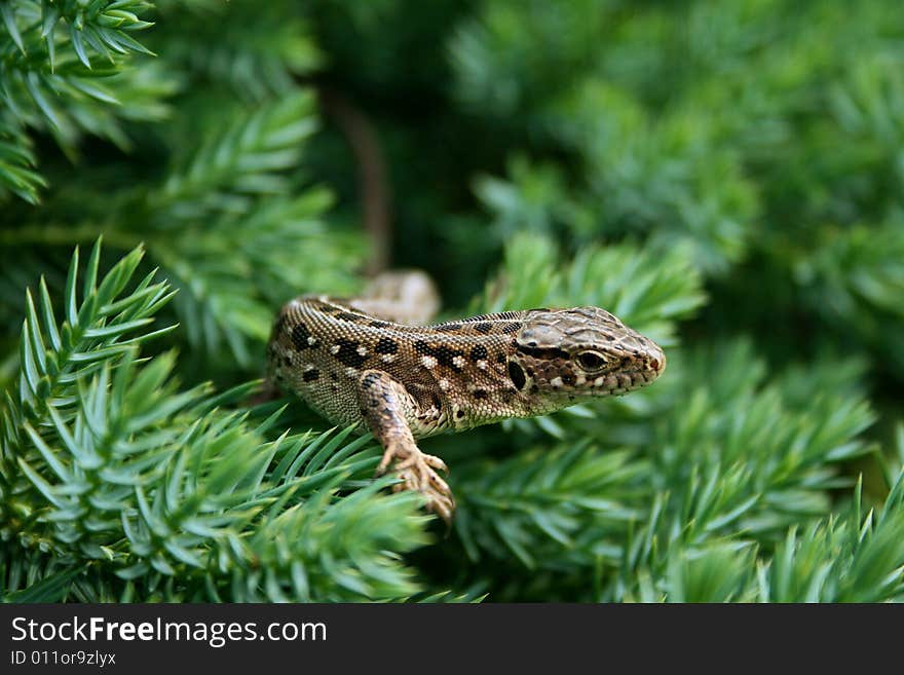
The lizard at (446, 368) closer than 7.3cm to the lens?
No
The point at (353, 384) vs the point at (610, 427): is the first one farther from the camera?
No
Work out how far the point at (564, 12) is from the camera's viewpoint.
17.2cm
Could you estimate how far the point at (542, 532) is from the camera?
13.4cm
